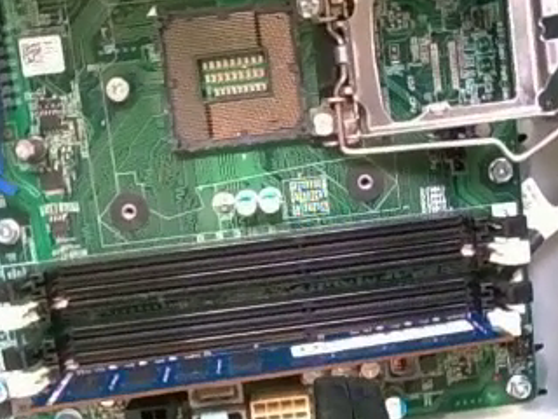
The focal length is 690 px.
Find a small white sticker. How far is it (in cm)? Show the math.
Pixel: (39, 53)
Opposite edges: (20, 57), (63, 52)
Size in pixels = √((63 − 20)² + (57 − 52)²) = 43 px
Physical size ≈ 1.3 cm
Depth = focal length × physical size / size in pixels = 690 × 1.3 / 43 = 20.9 cm
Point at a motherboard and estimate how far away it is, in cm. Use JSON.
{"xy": [114, 157], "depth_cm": 21.4}
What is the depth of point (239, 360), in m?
0.196
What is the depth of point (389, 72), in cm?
21.4
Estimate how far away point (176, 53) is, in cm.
20.9
